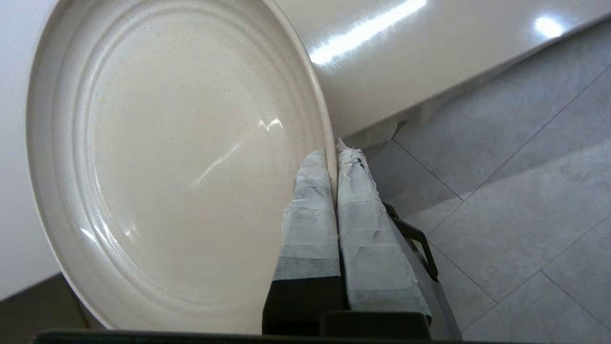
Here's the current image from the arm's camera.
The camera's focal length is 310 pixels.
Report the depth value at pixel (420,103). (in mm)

196 millimetres or so.

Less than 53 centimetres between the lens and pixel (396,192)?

No.

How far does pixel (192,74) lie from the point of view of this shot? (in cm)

About 16 centimetres from the camera.

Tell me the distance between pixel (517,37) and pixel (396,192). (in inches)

Roughly 37 inches.

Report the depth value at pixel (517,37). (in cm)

Its depth is about 18 centimetres.

